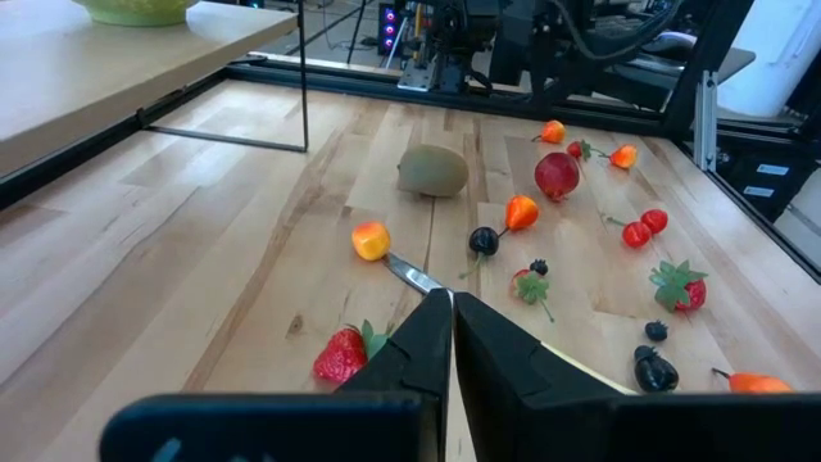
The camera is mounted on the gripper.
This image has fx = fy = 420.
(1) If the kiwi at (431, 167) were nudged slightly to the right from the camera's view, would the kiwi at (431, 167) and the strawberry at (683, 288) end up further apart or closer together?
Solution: closer together
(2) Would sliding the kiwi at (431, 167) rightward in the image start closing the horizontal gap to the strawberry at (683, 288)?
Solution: yes
